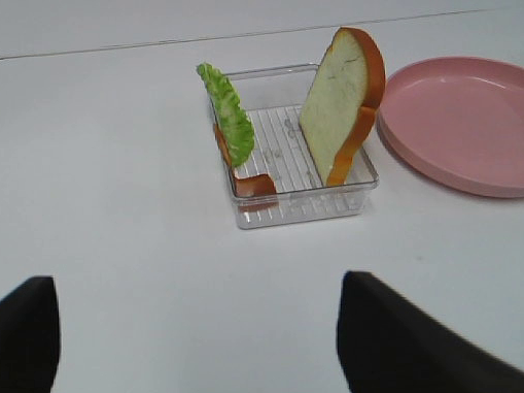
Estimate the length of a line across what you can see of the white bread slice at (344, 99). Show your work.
Physical size ≈ 13.7 cm
Opposite edges: (317, 168), (369, 37)
Size in pixels = √((369 − 317)² + (168 − 37)²) = 141 px
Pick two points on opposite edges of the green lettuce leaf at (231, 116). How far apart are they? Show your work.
Physical size ≈ 10.8 cm
Opposite edges: (212, 66), (247, 158)
Size in pixels = √((247 − 212)² + (158 − 66)²) = 98 px
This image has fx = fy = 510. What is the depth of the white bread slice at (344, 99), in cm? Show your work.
Depth = focal length × physical size ÷ size in pixels = 510 × 13.7 ÷ 141 = 49.6 cm
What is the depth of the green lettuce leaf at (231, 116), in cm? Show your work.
Depth = focal length × physical size ÷ size in pixels = 510 × 10.8 ÷ 98 = 56.2 cm
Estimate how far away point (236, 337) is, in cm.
40.7
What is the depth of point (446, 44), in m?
0.68
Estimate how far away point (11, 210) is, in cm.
50.8
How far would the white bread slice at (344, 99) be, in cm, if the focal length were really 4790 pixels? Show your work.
Depth = focal length × physical size ÷ size in pixels = 4790 × 13.7 ÷ 141 = 465.4 cm
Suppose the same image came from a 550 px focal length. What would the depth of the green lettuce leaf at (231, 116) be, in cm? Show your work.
Depth = focal length × physical size ÷ size in pixels = 550 × 10.8 ÷ 98 = 60.6 cm
